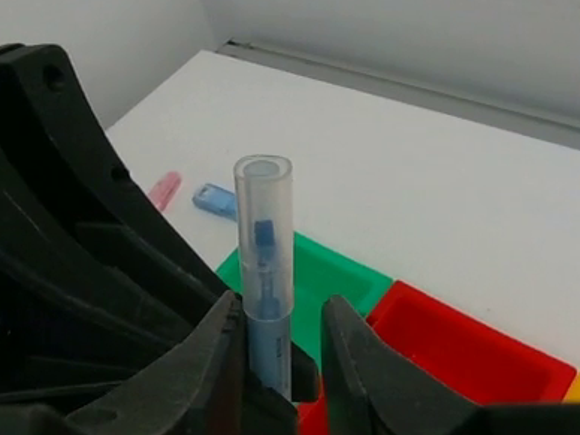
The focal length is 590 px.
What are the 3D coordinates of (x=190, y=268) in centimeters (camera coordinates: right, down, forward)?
(-2.8, 1.4, 16.4)

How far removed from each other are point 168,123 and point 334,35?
23.7cm

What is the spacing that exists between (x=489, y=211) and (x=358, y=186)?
125 millimetres

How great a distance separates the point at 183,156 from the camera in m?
0.672

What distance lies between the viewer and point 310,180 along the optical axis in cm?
58.7

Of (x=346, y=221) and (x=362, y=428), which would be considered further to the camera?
(x=346, y=221)

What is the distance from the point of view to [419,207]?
52.6 centimetres

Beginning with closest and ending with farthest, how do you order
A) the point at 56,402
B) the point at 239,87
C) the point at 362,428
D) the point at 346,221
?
the point at 362,428 < the point at 56,402 < the point at 346,221 < the point at 239,87

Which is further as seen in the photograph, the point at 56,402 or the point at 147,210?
the point at 147,210

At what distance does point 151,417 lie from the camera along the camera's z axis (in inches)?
2.90

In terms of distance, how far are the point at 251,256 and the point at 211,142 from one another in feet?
1.819

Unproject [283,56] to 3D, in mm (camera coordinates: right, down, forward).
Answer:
(-9, -220, 801)

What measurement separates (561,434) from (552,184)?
51.3 centimetres

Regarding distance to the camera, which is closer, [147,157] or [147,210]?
[147,210]

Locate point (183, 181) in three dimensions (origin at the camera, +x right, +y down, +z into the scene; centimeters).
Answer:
(-11.6, -3.9, 64.0)

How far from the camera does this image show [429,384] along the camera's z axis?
88 mm

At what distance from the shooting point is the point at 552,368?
319 millimetres

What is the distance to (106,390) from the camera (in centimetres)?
14.6

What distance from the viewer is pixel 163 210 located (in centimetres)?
61.6

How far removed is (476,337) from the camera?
1.141ft

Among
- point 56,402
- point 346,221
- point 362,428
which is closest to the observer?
point 362,428

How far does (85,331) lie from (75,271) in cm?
1.6

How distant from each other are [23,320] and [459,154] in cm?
47.5
